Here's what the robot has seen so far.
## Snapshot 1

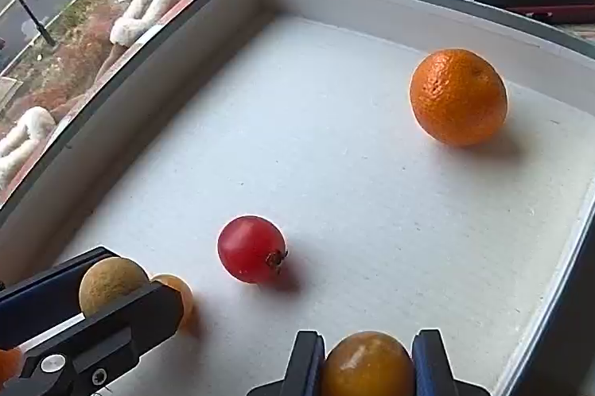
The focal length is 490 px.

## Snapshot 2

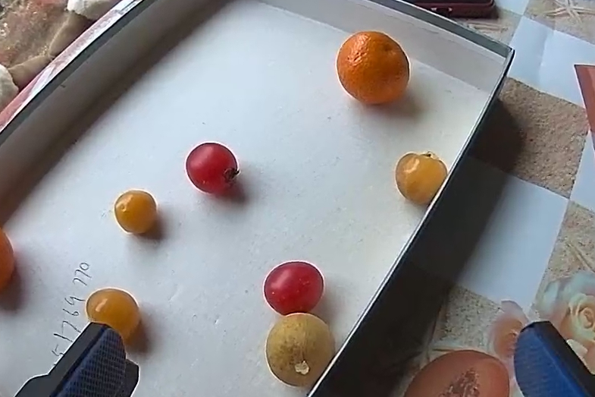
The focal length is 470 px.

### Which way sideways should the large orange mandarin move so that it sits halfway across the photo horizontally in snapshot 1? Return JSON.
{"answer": "left"}

